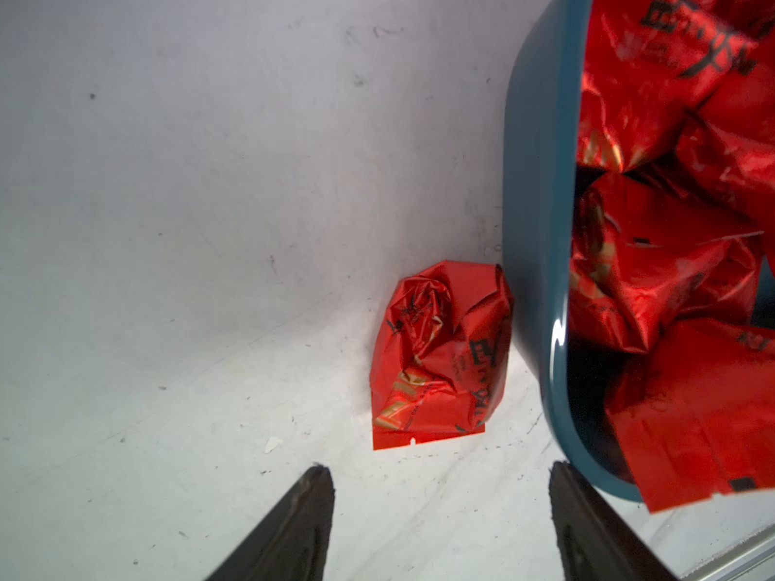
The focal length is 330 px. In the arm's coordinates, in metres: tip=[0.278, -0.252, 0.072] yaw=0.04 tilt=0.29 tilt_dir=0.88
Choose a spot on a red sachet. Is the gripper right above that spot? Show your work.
Red sachet: at (441, 353)
Going straight down, the gripper lands at: (410, 419)
Offset right in the picture ≈ 0.010 m
Offset up in the picture ≈ 0.026 m
Picture right, in the arm's axes = (cos(yaw), sin(yaw)) = (cos(0.04), sin(0.04)) = (0.999, 0.040)
Picture up, in the arm's axes = (-sin(yaw), cos(yaw)) = (-0.040, 0.999)
Move = offset right × picture right + offset up × picture up = 0.010 × (0.999, 0.040) + 0.026 × (-0.040, 0.999) = (0.009, 0.026) m
New position = tip + move = (0.278, -0.252) + (0.009, 0.026) = (0.287, -0.226) m
Distance to move = √(0.009² + 0.026²) = 0.028 m
Lined up (within 0.02 m)? 0.028 ≥ 0.02, so no
